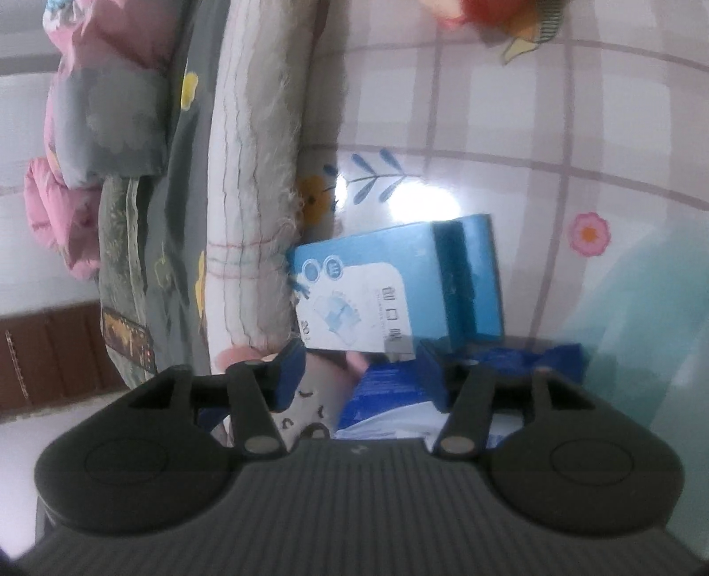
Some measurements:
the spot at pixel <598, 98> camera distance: 11.8 cm
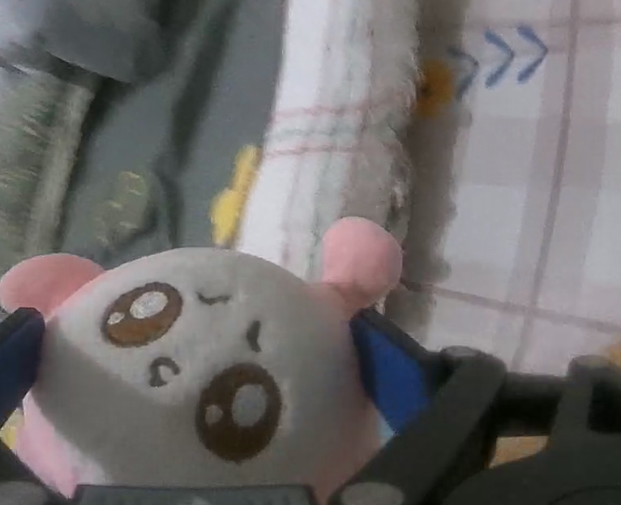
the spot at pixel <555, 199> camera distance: 25.9 cm
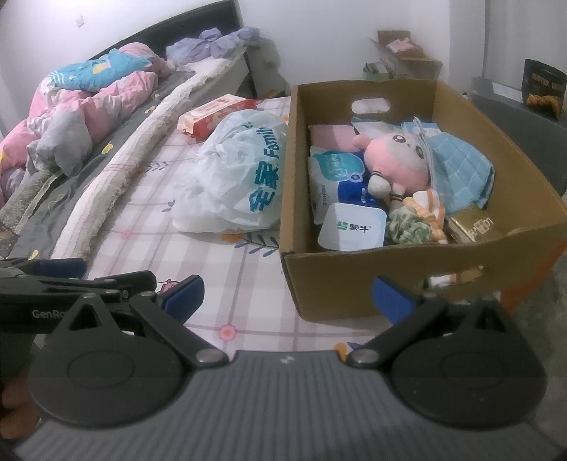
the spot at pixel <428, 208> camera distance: 28.1 cm
